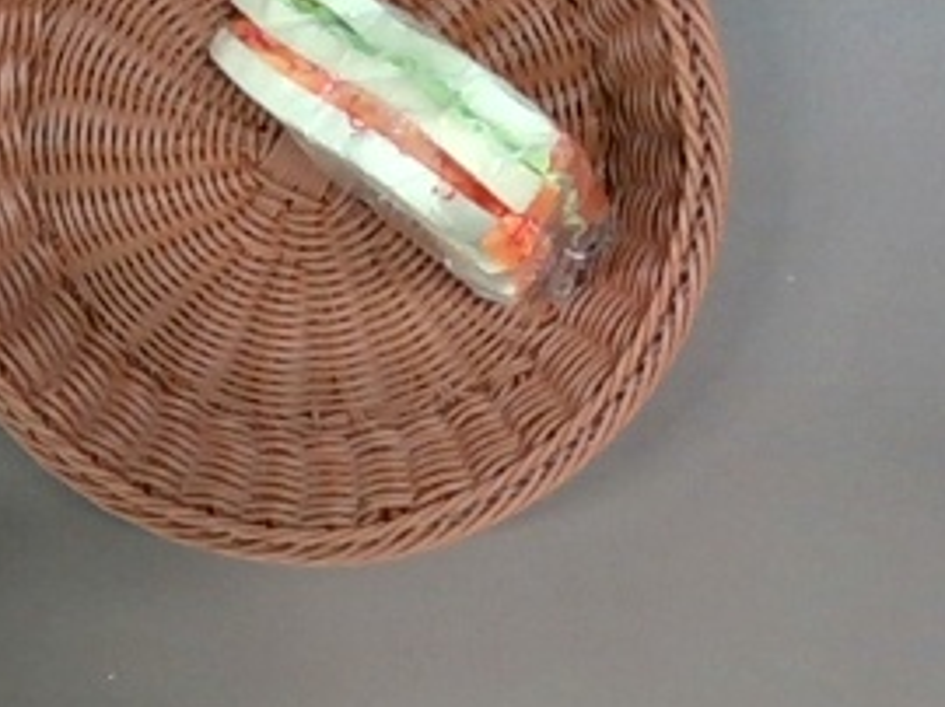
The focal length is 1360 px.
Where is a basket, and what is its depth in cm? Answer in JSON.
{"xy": [82, 295], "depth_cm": 52.7}
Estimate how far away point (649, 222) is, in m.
0.47
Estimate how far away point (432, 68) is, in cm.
41.8
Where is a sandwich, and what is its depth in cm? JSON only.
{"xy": [418, 127], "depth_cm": 41.0}
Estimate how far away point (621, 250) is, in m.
0.49
